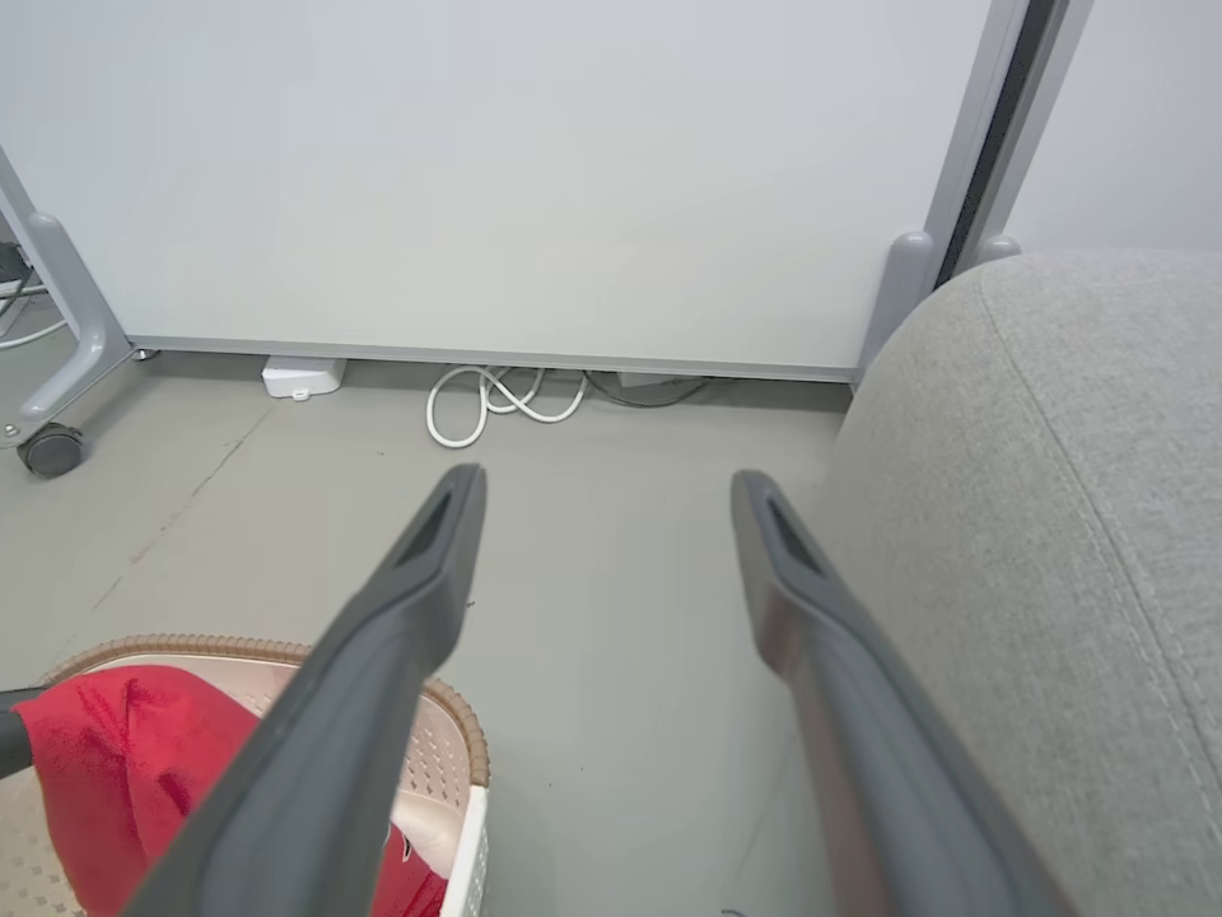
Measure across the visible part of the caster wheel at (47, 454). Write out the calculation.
Physical span ≈ 6.4 cm
Endpoints: (29, 469), (78, 432)
Span in pixels = √((78 - 29)² + (469 - 432)²) = 61 px
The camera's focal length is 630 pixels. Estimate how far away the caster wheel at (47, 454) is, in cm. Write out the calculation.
Depth = focal length · physical span / span in pixels = 630 · 6.4 / 61 = 66.1 cm
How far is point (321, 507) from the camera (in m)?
0.659
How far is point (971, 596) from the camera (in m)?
0.228
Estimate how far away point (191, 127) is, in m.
0.591
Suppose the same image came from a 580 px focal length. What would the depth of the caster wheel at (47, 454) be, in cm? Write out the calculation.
Depth = focal length · physical span / span in pixels = 580 · 6.4 / 61 = 60.9 cm
